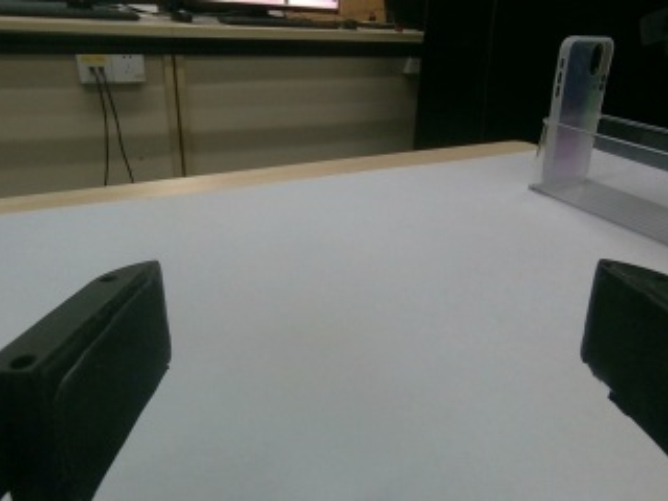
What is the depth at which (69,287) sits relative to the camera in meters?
0.264

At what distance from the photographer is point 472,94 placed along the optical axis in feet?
4.694

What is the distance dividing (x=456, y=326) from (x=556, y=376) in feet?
0.185

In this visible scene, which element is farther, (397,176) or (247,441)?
(397,176)

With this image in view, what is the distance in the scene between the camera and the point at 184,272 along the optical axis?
287 millimetres

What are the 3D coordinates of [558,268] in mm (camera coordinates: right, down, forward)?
(164, 13, 332)

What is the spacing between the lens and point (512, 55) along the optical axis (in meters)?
1.290

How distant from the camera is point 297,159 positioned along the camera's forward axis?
1.705m

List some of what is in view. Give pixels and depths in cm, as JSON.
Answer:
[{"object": "phone case", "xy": [577, 99], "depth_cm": 44.5}, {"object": "tray", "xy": [658, 197], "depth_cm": 37.3}]

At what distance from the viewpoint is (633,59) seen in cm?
99.3

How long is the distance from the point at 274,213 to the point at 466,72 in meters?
1.231

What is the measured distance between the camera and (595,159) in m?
0.409

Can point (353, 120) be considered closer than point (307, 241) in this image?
No

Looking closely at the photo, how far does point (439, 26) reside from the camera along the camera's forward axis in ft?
4.293

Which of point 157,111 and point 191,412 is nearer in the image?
point 191,412

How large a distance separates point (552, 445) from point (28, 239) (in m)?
0.338

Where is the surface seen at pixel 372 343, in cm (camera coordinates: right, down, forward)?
(2.1, 5.0, 24.3)

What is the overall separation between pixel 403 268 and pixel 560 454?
0.152 meters
